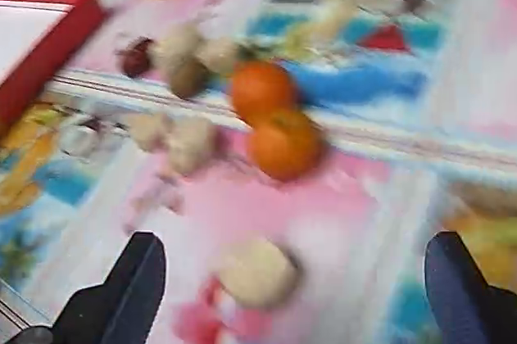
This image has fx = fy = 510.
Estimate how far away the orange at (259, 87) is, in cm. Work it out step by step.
Actual span ≈ 3.0 cm
Endpoints: (231, 100), (290, 75)
Apparent span = √((290 − 231)² + (100 − 75)²) = 64 px
Depth = focal length × actual span ÷ apparent span = 510 × 3.0 ÷ 64 = 23.9 cm
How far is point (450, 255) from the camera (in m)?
0.099
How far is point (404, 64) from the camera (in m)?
0.259
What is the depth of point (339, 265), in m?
0.190
